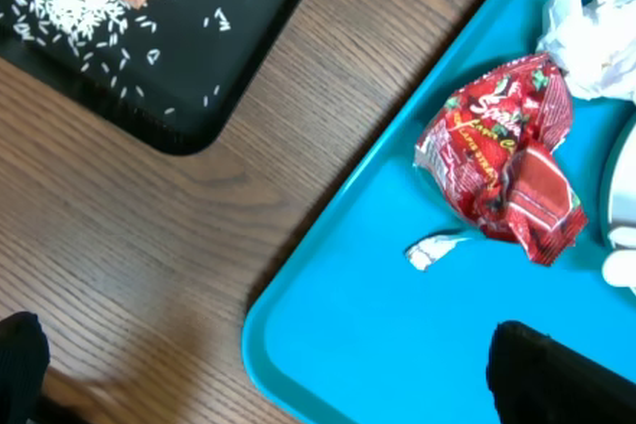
Find the distance between the red wrapper @ column 492, row 136 and the camera. Measure in cm. Just the number.
Answer:
27.7
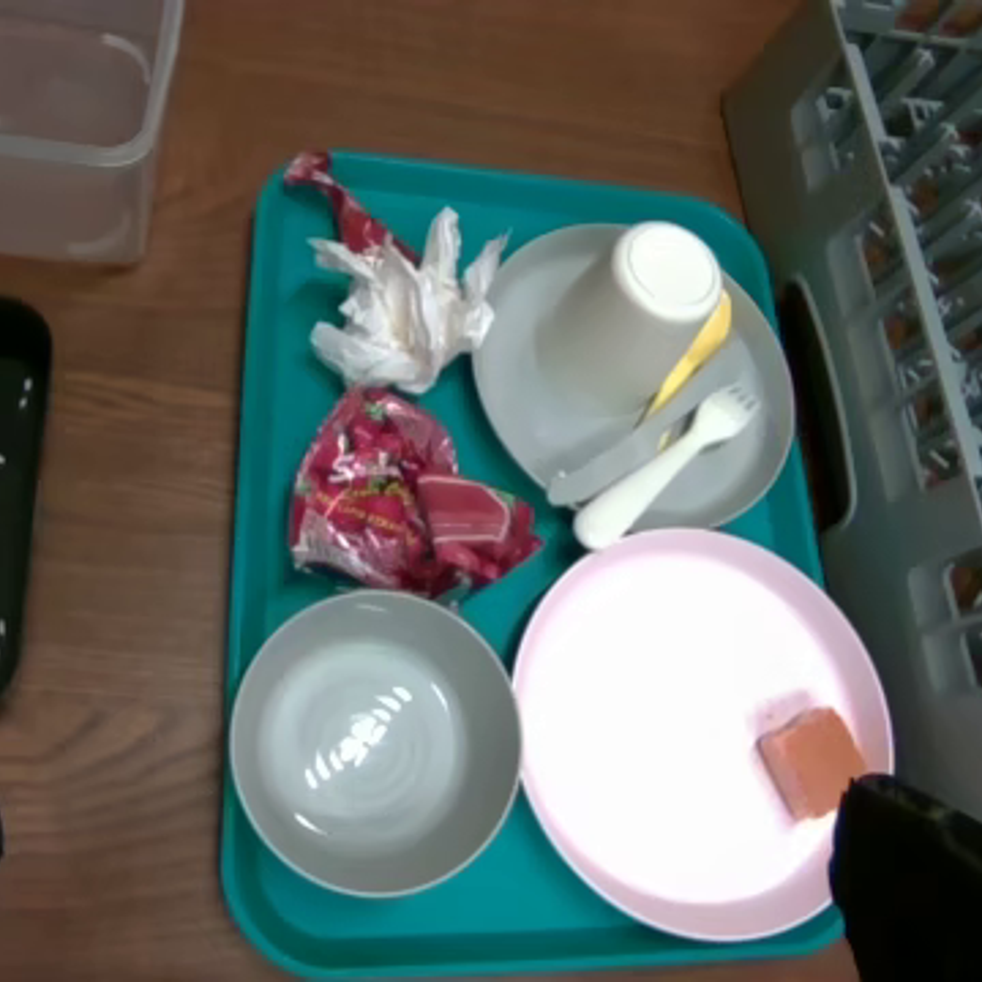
Find the distance between the teal tray and the camera. Measure in cm. Just the number.
Answer:
38.8
